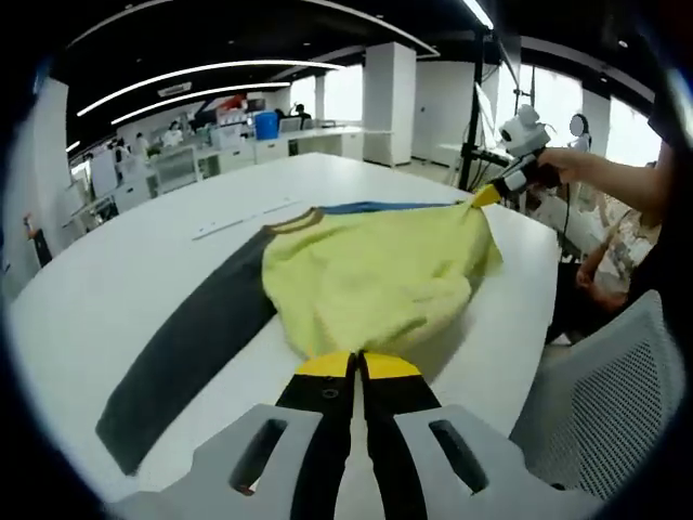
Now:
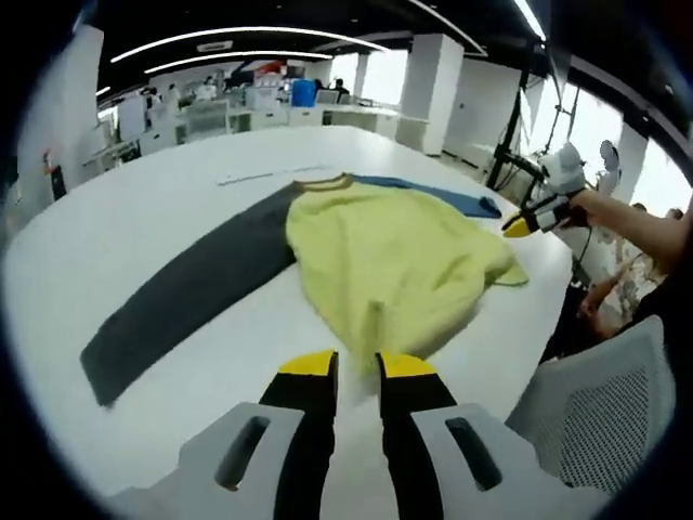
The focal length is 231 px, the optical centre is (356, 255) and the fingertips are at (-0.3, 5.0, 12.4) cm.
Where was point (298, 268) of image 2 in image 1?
[279, 318]
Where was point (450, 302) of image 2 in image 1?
[438, 319]
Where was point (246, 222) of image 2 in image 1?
[224, 278]
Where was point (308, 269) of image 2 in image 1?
[288, 318]
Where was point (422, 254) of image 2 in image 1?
[401, 277]
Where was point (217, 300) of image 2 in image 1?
[209, 363]
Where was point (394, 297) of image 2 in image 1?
[377, 330]
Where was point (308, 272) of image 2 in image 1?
[289, 321]
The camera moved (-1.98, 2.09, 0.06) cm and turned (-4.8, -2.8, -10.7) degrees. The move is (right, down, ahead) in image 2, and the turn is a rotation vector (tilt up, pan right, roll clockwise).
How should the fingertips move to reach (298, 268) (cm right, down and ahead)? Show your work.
Same point in image 1: (279, 318)
Lens distortion: too large to triangulate
Depth ≈ 25.8 cm
Right of the camera ≈ -6.7 cm
Down from the camera ≈ 1.5 cm
Offset = (right, down, depth) - fingertips = (-6.7, 1.5, 25.8) - (-0.3, 5.0, 12.4) = (-6.4, -3.5, 13.4) cm
Would closing now pinch that exact spot? no
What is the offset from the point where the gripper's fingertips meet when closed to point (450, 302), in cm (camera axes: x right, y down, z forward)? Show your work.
Same point in image 1: (438, 319)
Lens distortion: too large to triangulate
Depth ≈ 22.5 cm
Right of the camera ≈ 9.9 cm
Down from the camera ≈ 5.0 cm
Offset = (right, down, depth) - fingertips = (9.9, 5.0, 22.5) - (-0.3, 5.0, 12.4) = (10.2, 0.0, 10.1) cm
Would closing now pinch that exact spot? no
